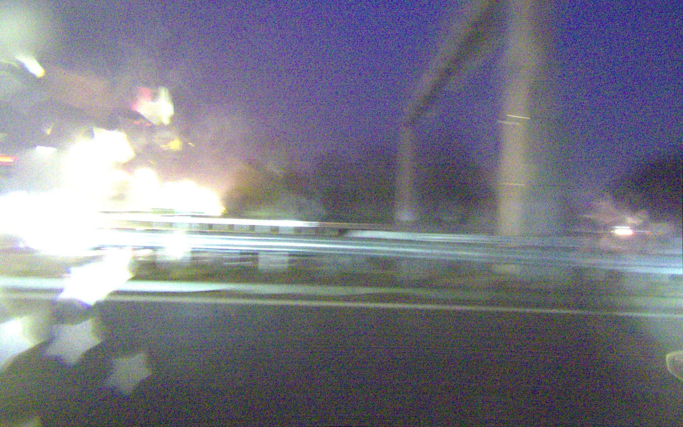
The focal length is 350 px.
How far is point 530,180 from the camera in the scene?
22.5 feet

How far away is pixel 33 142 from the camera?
17.0 m

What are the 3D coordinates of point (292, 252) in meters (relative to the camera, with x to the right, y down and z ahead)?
(-0.99, 0.67, 6.68)

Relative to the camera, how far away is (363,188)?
38.1 metres

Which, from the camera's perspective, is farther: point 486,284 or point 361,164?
point 361,164

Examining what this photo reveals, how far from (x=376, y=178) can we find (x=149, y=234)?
96.6 ft

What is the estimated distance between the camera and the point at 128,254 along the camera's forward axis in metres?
6.70

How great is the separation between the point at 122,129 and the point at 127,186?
150 inches

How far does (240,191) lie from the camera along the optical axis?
50417 millimetres

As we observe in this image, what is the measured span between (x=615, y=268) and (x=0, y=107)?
23730 mm

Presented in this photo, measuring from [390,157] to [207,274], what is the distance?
29.9 meters

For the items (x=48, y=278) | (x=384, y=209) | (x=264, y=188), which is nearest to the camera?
(x=48, y=278)

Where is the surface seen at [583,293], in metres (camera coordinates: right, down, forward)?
(4.10, 1.28, 6.00)

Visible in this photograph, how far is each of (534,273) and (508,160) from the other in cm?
220

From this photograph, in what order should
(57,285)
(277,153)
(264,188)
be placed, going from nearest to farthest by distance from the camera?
(57,285), (264,188), (277,153)

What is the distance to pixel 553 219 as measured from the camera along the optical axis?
6852 mm

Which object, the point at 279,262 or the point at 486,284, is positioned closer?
the point at 486,284

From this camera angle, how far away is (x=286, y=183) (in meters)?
34.2

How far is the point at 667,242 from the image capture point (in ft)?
20.8

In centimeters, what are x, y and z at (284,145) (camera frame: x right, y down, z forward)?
(-602, -687, 3560)

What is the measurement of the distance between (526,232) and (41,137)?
2169 centimetres

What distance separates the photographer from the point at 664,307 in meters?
5.61

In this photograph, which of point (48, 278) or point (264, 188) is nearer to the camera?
point (48, 278)
